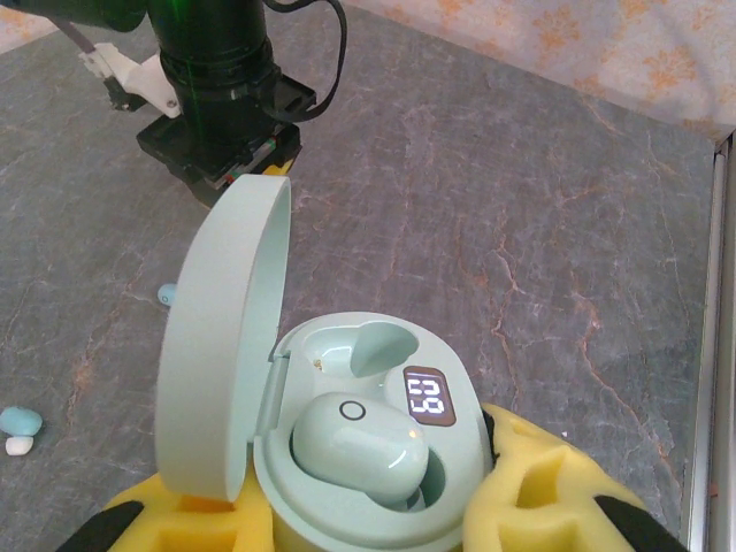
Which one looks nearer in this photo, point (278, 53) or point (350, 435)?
point (350, 435)

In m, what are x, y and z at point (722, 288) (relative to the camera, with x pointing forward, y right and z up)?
(0.385, 0.310, -0.009)

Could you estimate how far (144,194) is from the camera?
37.2 centimetres

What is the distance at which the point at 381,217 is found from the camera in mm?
386

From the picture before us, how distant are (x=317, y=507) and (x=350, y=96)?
1.584 ft

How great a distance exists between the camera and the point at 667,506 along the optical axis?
10.71 inches

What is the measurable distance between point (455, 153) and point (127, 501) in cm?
43.5

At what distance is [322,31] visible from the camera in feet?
1.85

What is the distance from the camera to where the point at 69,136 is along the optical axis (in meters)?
0.40

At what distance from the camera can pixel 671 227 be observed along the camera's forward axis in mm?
422

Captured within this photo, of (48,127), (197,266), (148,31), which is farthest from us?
(148,31)

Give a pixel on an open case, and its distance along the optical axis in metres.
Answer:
(219, 346), 0.055 metres

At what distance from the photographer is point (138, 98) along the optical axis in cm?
30.3

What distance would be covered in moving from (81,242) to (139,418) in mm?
153

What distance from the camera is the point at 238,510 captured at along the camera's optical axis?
60mm

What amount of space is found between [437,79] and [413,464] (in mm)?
536

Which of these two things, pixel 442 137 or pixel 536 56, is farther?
pixel 536 56

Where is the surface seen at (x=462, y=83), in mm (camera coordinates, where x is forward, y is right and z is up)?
(529, 118, 228)
